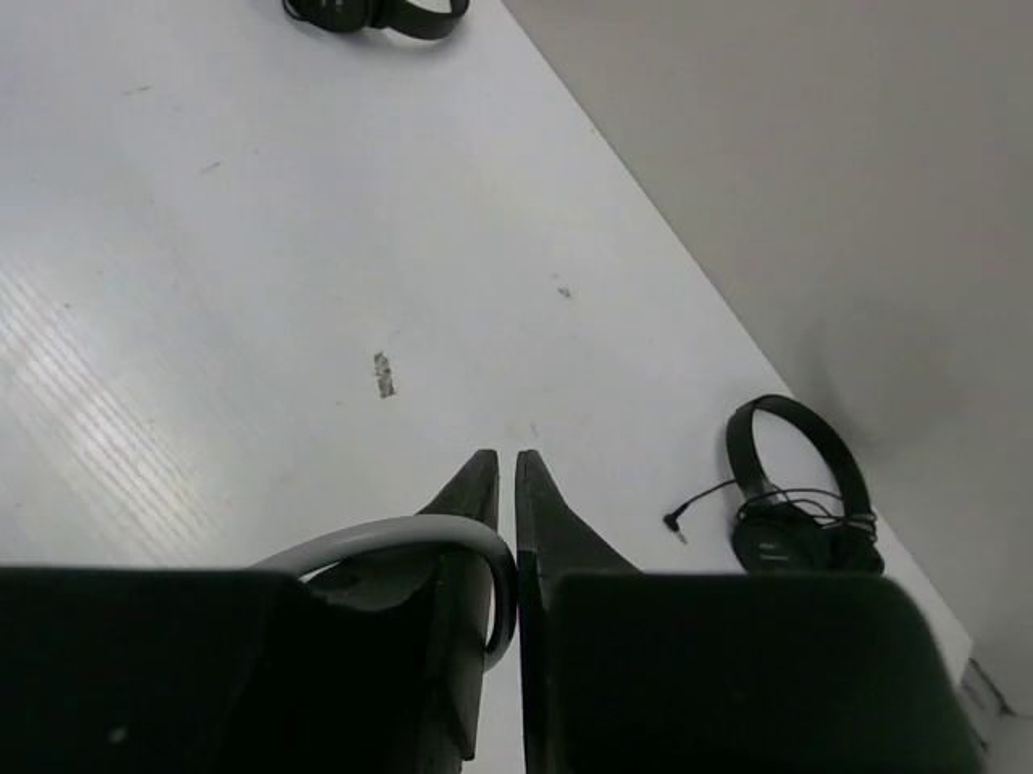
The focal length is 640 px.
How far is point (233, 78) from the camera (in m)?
0.435
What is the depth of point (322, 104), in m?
0.461
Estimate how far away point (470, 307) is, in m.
0.471
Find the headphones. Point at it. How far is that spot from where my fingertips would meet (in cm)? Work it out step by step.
Where the fingertips would meet: at (505, 463), depth ≈ 14.9 cm
Headphones: at (777, 536), depth ≈ 48.7 cm
Forward = object depth - fingertip depth = 48.7 - 14.9 = 33.8 cm
Right of the fingertips ≈ 19.6 cm
Down from the fingertips ≈ 10.0 cm
Total distance = sqrt(forward^2 + right^2 + down^2) = sqrt(33.8^2 + 19.6^2 + 10.0^2) = 40.3 cm
